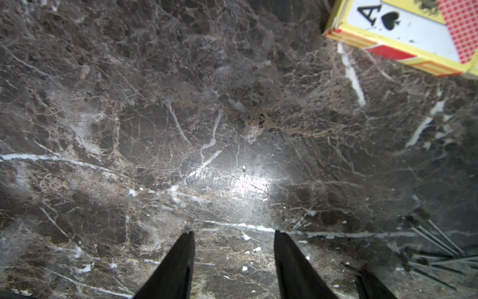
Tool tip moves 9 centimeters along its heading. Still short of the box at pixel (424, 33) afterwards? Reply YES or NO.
NO.
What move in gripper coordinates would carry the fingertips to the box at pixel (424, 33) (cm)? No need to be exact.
11 centimeters to the right, 10 centimeters up, 6 centimeters forward.
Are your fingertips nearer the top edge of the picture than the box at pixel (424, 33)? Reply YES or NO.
NO.
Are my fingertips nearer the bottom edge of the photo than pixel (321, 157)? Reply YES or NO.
YES.
